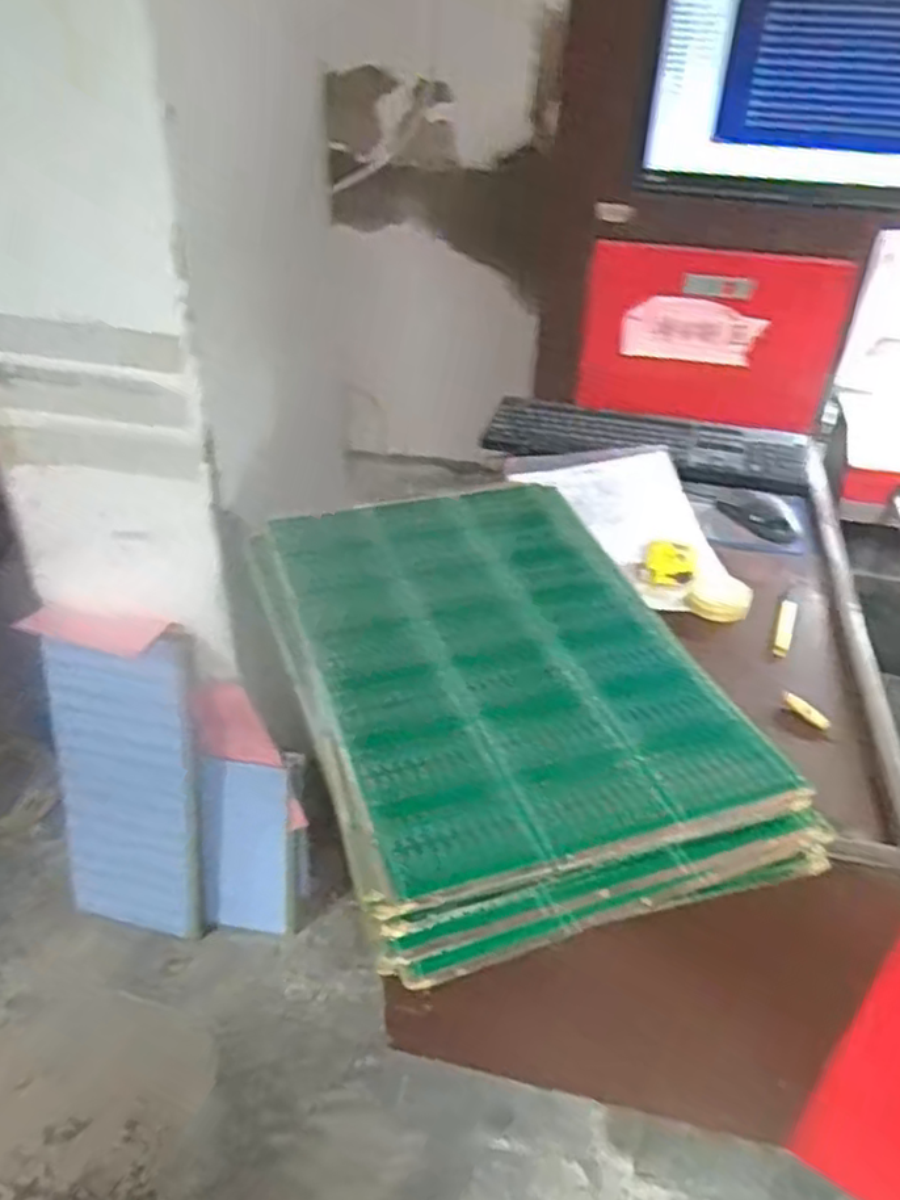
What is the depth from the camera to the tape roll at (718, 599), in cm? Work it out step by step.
Opposite edges: (685, 598), (752, 598)
True size parallel to the image plane: about 7.4 cm
Size in the image = 752 - 685 = 67 px
Focal length: about 850 px
Distance = focal length * true size / size in the image = 850 * 7.4 / 67 = 93.9 cm
